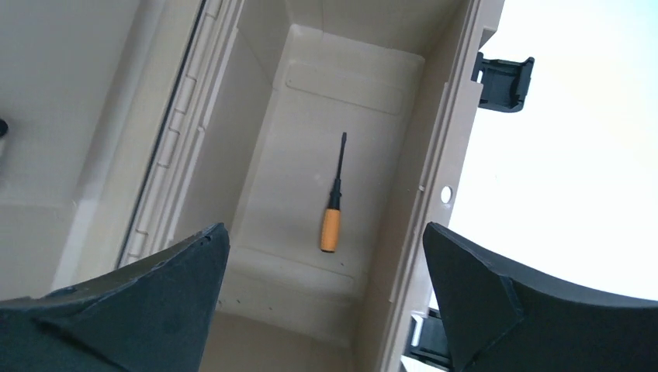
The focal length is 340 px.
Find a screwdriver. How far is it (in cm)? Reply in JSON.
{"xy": [332, 213], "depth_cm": 43.6}
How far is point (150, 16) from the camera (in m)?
0.256
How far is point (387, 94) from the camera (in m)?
0.462
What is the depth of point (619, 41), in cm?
47.1
